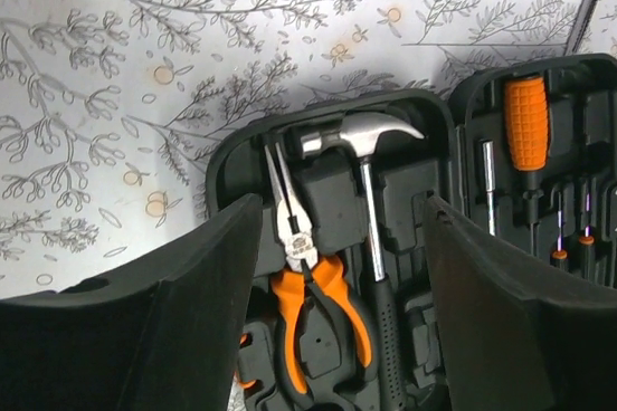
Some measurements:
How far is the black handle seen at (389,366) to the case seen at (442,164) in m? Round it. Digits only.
0.14

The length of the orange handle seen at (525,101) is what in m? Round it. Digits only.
0.06

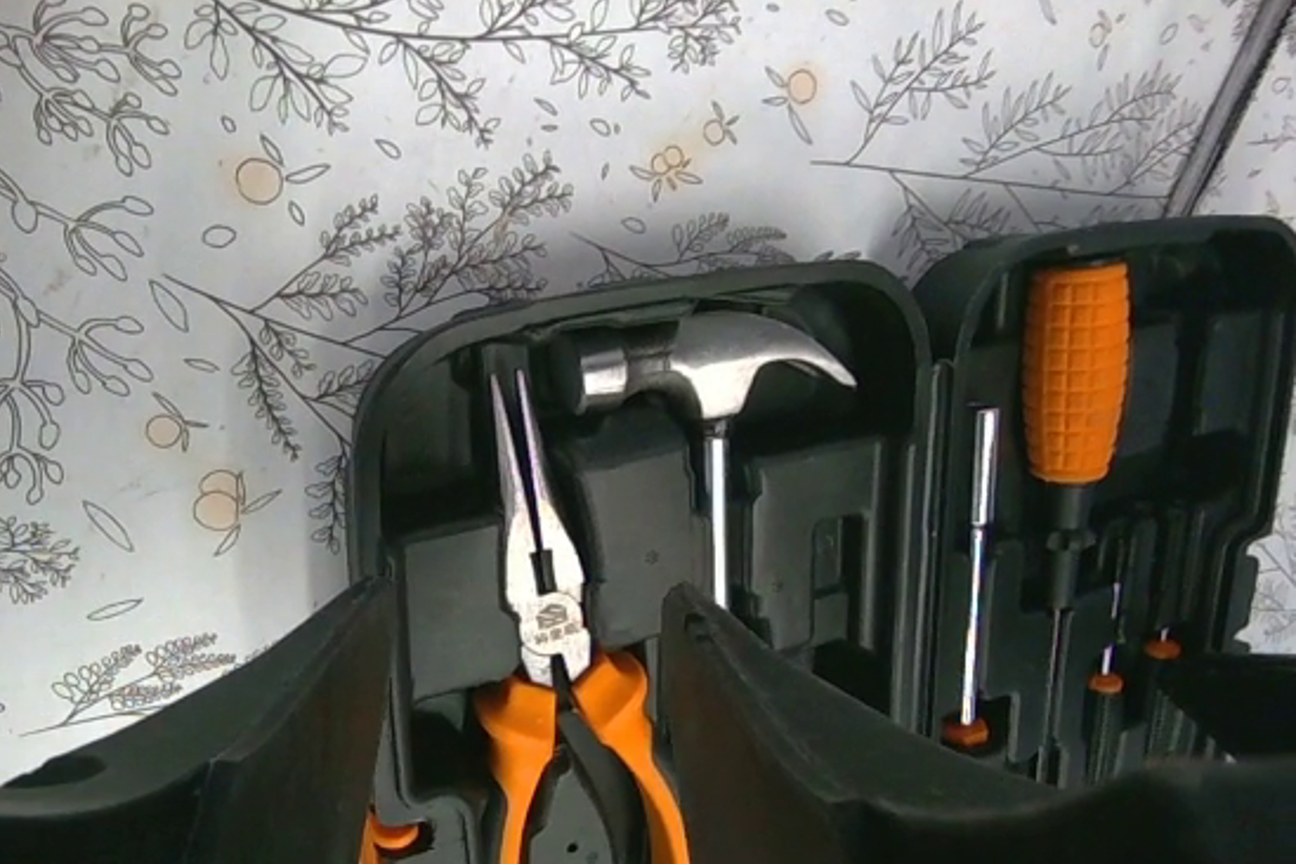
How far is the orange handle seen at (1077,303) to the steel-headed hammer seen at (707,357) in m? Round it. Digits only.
0.12

